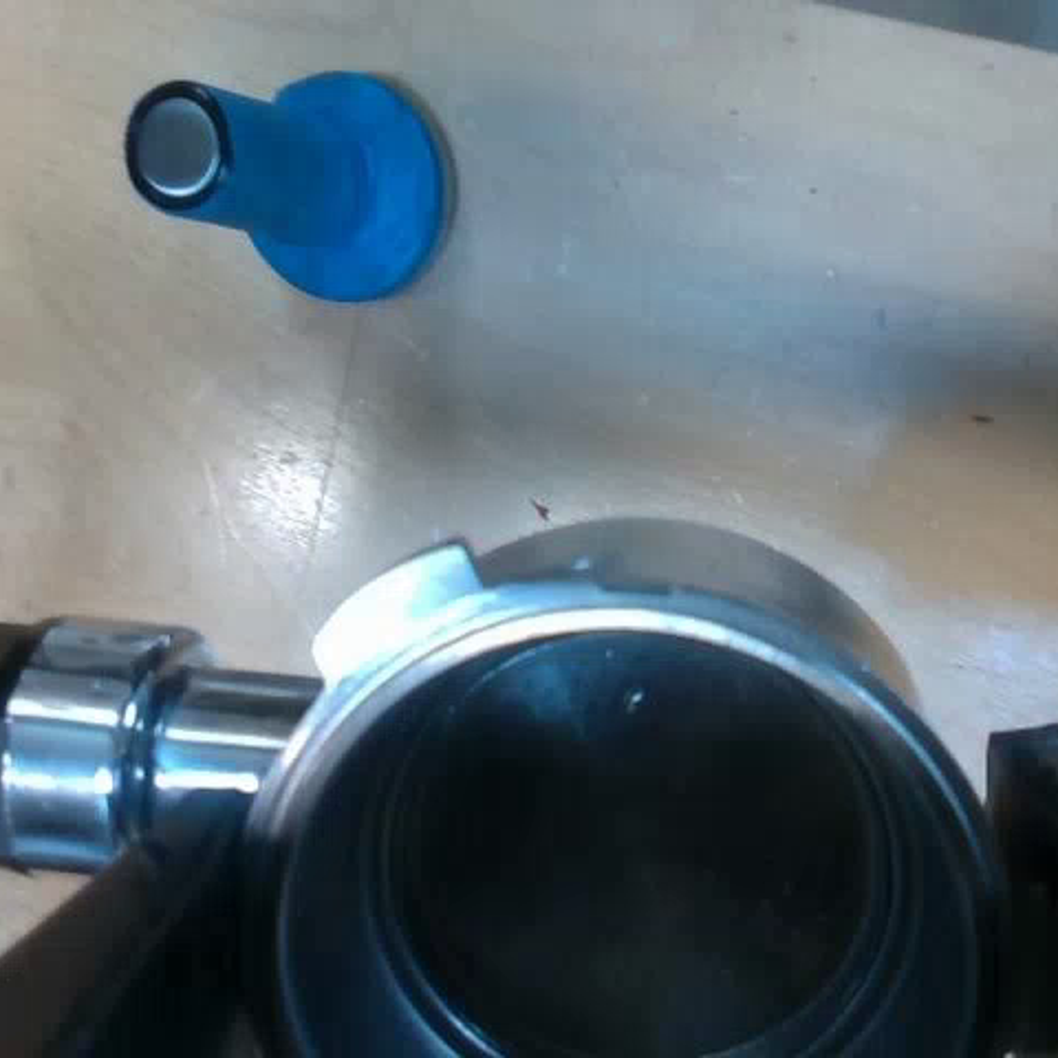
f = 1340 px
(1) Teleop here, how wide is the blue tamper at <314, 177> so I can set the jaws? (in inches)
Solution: 1.7 inches
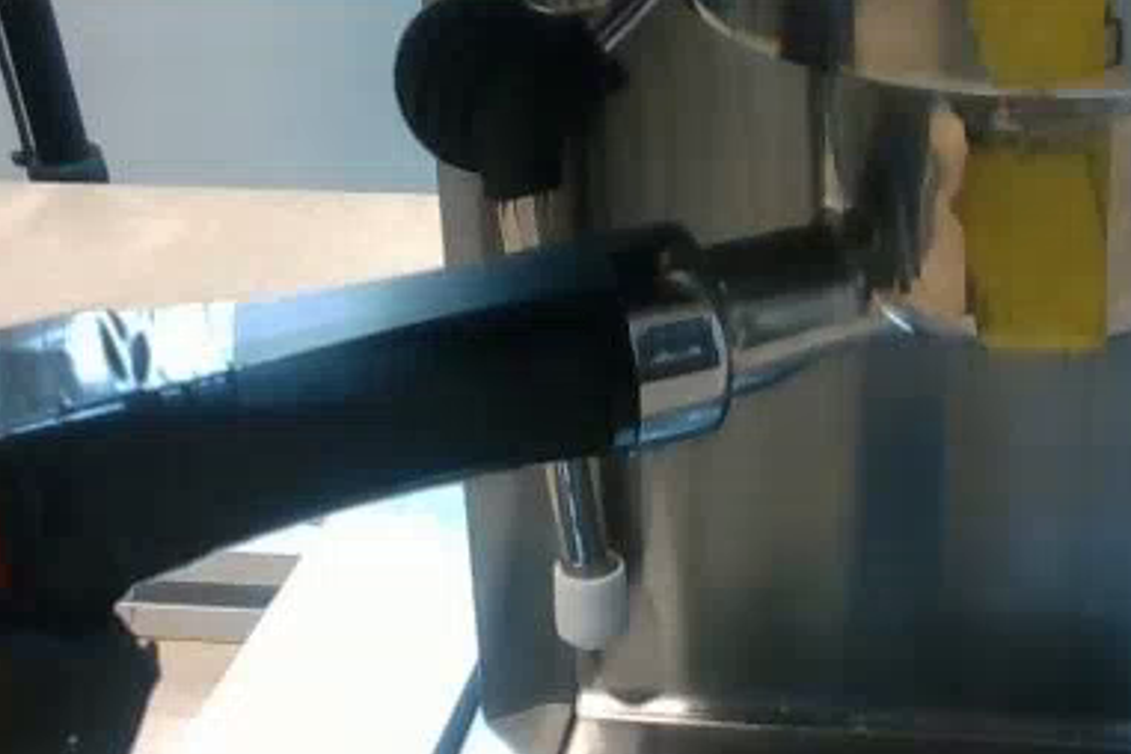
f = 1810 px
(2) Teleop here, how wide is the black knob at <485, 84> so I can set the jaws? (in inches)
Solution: 1.2 inches
